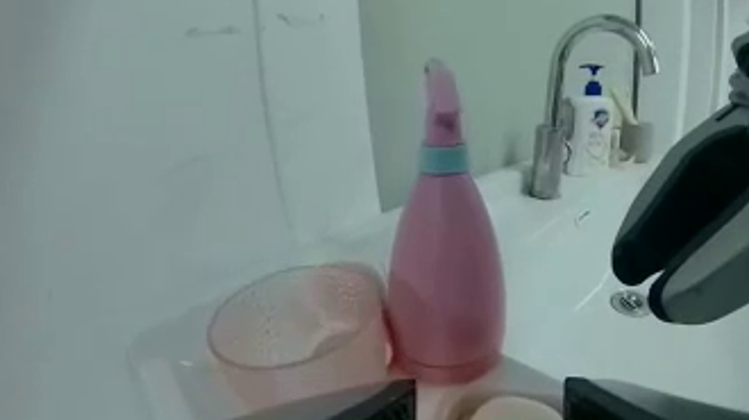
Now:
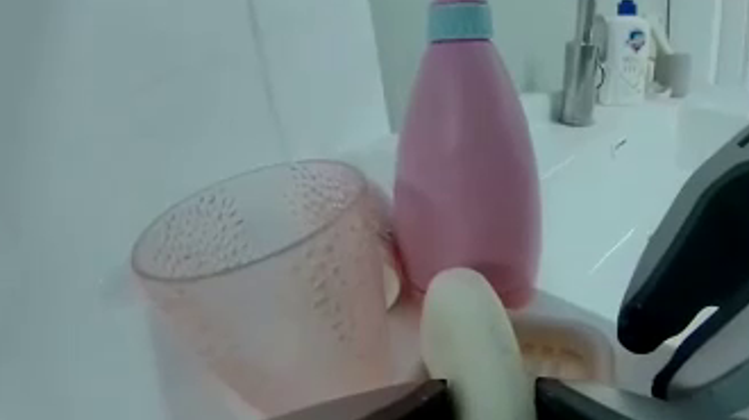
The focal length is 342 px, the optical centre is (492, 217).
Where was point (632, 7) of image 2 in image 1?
[597, 88]
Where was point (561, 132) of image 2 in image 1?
[531, 206]
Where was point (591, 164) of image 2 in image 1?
[556, 237]
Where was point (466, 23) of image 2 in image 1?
[449, 162]
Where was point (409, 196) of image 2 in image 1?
[402, 288]
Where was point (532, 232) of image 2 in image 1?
[498, 316]
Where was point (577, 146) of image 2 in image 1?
[544, 220]
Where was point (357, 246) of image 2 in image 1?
[374, 340]
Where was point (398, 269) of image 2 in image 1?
[390, 340]
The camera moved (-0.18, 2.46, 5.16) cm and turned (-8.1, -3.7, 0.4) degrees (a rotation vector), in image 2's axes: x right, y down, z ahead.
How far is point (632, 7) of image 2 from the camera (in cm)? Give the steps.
Match in image 1: (597, 88)
Lens distortion: too large to triangulate
Estimated depth ≈ 48.7 cm
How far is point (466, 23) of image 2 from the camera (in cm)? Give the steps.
Match in image 1: (449, 162)
Lens distortion: too large to triangulate
Estimated depth ≈ 13.2 cm
